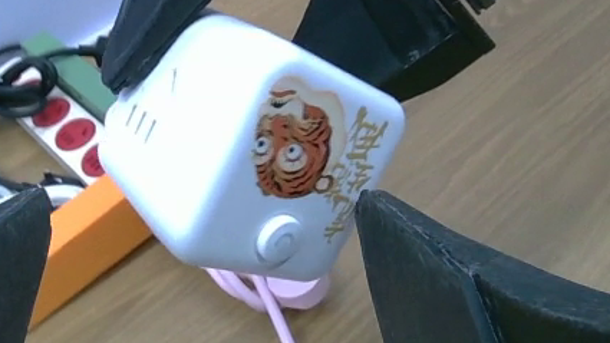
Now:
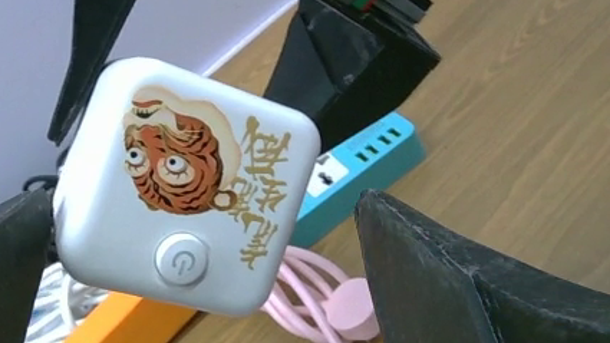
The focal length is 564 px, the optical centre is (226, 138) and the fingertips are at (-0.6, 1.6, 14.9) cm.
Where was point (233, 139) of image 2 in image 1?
[343, 128]
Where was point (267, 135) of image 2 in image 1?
[370, 124]
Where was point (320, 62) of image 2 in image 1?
[375, 26]
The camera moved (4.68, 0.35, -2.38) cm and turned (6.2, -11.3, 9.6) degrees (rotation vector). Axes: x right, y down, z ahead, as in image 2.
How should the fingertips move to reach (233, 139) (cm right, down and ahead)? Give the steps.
In image 1: (343, 128)
Lens distortion: small
Corrected for the turn = (343, 128) rotated by (-6.2, 11.3, -9.6) degrees = (467, 160)
Disparity in x = 467 − 233 = 234 px
Pixels from centre = 467 − 226 = 241 px
Depth = (focal length × move right − pixels from centre × move ahead) / disparity = (564 × 4.68 − 241 × (-2.38)) / 234 = (2639.52 − (-573.58)) / 234 = 3213.1 / 234 = 13.7 cm
Right of the camera = (x − centre x) × depth / focal length = (233 − 226) × 13.7 / 564 = 0.2 cm
Down from the camera = (y − centre y) × depth / focal length = (139 − 138) × 13.7 / 564 = 0.0 cm
Offset = (right, down, depth) − fingertips = (0.2, 0.0, 13.7) − (-0.6, 1.6, 14.9) = (0.8, -1.6, -1.2) cm
Between the fingers? no
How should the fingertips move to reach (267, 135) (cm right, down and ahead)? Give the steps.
In image 1: (370, 124)
Lens distortion: small
Corrected for the turn = (370, 124) rotated by (-6.2, 11.3, -9.6) degrees = (497, 151)
Disparity in x = 497 − 267 = 230 px
Pixels from centre = 497 − 226 = 271 px
Depth = (focal length × move right − pixels from centre × move ahead) / disparity = (564 × 4.68 − 271 × (-2.38)) / 230 = (2639.52 − (-644.98)) / 230 = 3284.5 / 230 = 14.3 cm
Right of the camera = (x − centre x) × depth / focal length = (267 − 226) × 14.3 / 564 = 1.0 cm
Down from the camera = (y − centre y) × depth / focal length = (135 − 138) × 14.3 / 564 = -0.1 cm
Offset = (right, down, depth) − fingertips = (1.0, -0.1, 14.3) − (-0.6, 1.6, 14.9) = (1.6, -1.7, -0.6) cm
Between the fingers? maybe
